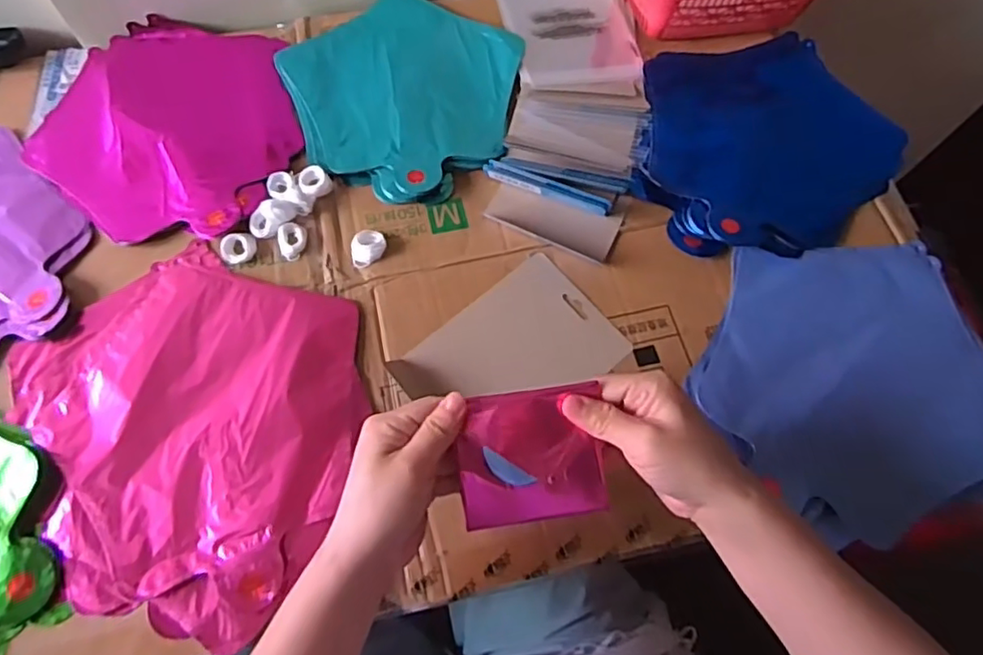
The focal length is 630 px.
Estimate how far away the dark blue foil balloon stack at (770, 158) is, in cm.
59.8
